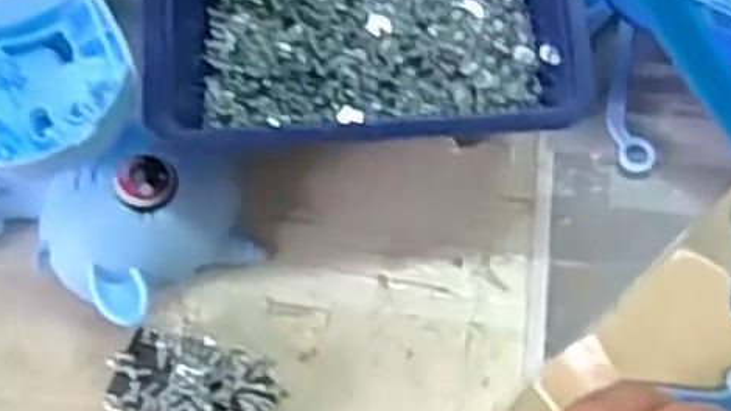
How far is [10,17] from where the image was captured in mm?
380

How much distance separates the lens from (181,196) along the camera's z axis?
0.358 metres

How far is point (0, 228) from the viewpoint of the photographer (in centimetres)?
38.3

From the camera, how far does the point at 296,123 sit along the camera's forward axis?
371 mm

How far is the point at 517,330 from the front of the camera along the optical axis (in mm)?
360

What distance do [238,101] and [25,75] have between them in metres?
0.075

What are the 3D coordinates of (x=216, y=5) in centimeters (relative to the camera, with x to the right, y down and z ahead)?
(-5.2, -7.1, 37.7)

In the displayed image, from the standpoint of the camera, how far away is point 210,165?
14.23 inches

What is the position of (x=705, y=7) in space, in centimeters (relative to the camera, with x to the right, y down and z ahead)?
(11.8, -6.9, 35.4)

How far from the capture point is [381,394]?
1.166 ft

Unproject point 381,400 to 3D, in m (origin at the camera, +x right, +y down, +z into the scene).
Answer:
(0.006, 0.065, 0.355)

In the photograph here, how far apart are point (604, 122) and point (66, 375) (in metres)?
0.210

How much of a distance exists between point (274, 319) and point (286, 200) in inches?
1.66

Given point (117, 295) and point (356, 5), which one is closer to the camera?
point (117, 295)

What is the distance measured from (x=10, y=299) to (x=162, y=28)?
0.109 metres

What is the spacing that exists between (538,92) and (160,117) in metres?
0.127

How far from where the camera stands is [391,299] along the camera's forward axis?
36.7 centimetres

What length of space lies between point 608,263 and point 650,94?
0.071 metres

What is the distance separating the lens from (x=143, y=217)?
0.354 metres
